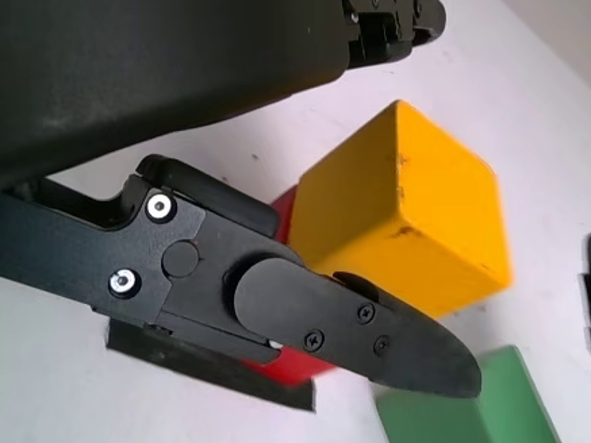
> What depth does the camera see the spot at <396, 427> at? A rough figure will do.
22 cm
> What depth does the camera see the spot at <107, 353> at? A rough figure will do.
16 cm
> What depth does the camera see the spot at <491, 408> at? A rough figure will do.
20 cm
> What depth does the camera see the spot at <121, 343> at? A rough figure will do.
16 cm
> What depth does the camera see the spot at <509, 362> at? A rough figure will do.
22 cm
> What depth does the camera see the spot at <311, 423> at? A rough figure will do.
20 cm
